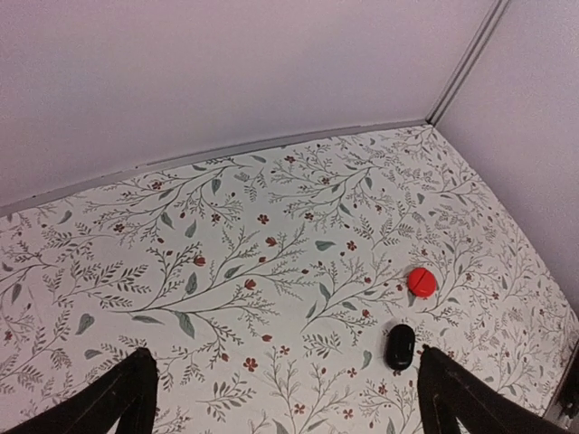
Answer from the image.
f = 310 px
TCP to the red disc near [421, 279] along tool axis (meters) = 0.29
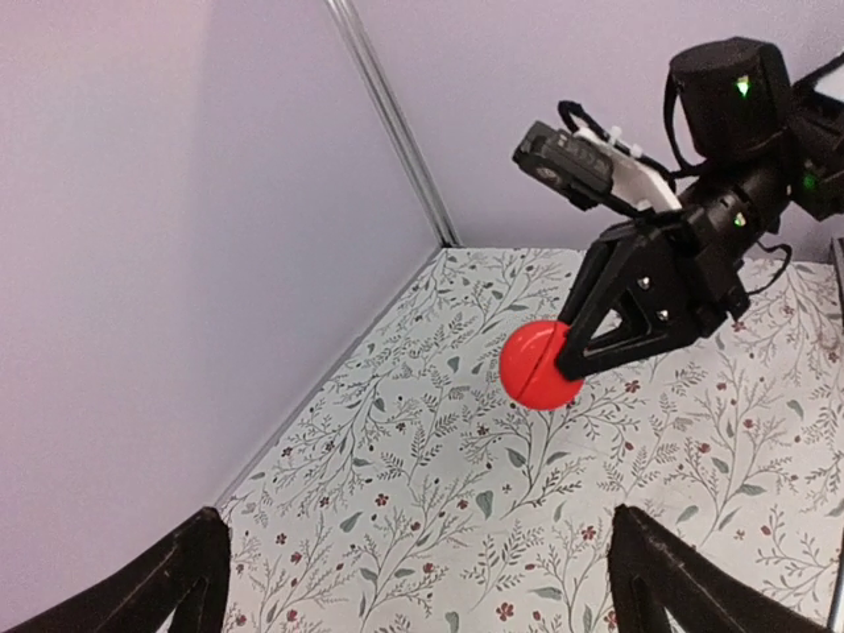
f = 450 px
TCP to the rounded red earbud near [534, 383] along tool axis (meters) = 0.13
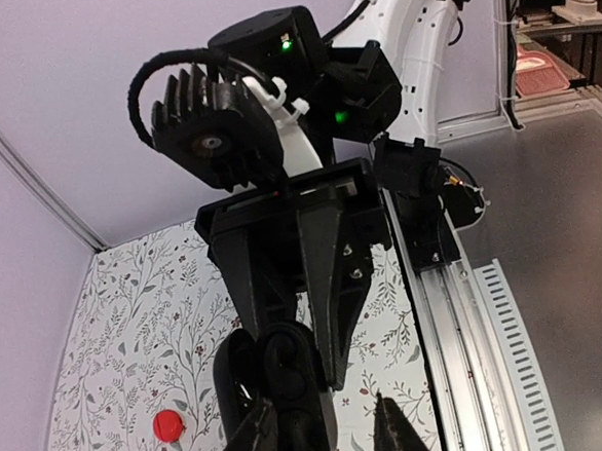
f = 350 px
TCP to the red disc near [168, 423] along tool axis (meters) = 0.19
